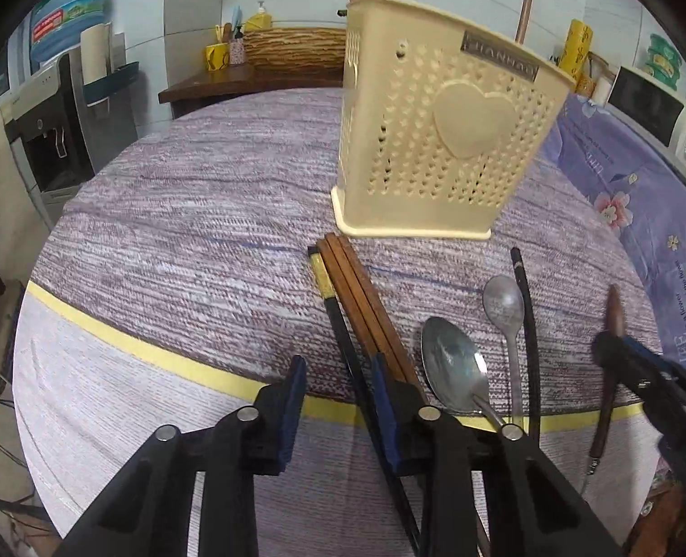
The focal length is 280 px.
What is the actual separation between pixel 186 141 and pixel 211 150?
6.0 cm

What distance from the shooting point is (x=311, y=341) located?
0.140 metres

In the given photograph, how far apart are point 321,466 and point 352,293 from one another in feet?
0.307

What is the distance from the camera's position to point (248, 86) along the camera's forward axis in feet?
1.801

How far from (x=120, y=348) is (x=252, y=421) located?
4.46 inches

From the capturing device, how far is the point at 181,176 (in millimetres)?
224

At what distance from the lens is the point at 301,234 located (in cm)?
18.7

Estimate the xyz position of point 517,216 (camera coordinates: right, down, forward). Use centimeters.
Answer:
(18.4, -6.7, 24.7)

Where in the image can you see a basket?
(289,50)

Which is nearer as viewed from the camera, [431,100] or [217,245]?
[431,100]

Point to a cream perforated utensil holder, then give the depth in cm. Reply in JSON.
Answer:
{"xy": [434, 137], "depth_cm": 13.6}

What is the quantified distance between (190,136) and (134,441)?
341 mm

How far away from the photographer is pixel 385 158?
5.81 inches

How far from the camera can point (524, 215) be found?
251 millimetres

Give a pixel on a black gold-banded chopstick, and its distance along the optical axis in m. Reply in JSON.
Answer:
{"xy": [338, 313], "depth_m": 0.148}

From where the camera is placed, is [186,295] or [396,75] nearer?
[396,75]

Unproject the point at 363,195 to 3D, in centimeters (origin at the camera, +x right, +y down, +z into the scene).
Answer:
(1.3, -5.2, 16.9)

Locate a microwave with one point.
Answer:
(655, 109)

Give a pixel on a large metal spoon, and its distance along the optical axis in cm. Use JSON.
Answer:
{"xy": [452, 363], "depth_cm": 12.6}

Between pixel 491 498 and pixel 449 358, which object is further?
pixel 449 358

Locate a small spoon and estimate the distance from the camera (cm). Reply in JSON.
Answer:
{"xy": [503, 304], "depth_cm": 15.8}

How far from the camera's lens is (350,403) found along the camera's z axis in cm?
12.2

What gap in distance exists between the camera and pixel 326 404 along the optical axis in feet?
0.397
